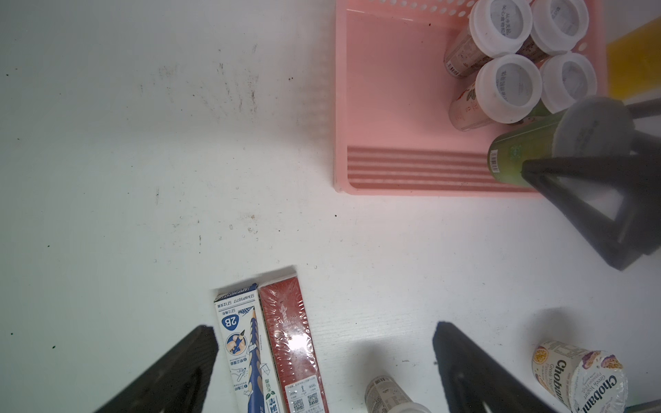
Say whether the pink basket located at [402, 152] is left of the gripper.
no

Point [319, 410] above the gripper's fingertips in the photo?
no

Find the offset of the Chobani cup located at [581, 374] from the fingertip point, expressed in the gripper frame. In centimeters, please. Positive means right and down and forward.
+32.1, +22.3, +10.6

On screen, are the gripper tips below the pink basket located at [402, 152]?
yes

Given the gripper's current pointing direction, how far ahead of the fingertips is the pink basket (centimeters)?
25.3

